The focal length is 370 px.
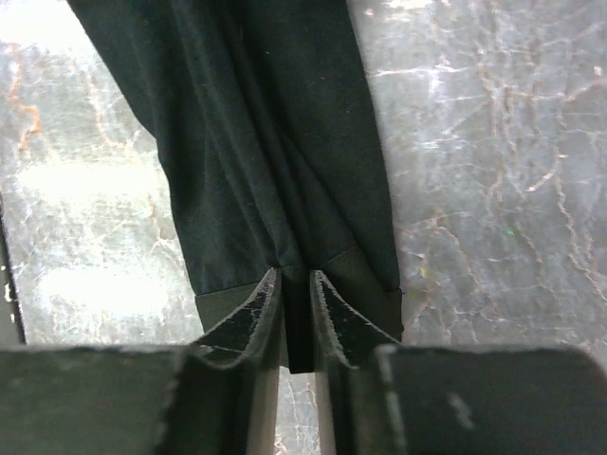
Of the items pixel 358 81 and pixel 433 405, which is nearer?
pixel 433 405

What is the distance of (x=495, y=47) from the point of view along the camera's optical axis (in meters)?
0.133

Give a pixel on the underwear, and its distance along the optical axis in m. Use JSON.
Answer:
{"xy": [276, 124], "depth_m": 0.155}

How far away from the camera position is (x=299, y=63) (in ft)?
0.485

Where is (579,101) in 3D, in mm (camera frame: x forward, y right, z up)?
(131, 99, 45)

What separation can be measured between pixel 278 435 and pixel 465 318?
125mm

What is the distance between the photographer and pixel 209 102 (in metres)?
0.158

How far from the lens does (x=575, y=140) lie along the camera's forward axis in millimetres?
134

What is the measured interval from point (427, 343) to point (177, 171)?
0.463 ft

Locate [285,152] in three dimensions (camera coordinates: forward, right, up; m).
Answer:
(0.155, -0.007, 0.032)

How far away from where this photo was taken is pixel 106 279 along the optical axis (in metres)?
0.217

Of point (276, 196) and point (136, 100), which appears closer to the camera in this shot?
point (276, 196)

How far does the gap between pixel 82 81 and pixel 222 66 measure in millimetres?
90

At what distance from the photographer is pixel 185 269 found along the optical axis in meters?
0.198

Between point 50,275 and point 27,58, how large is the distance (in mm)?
125

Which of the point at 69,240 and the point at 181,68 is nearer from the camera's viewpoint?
the point at 181,68

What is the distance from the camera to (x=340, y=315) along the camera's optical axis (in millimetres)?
97

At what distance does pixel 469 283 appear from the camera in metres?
0.158
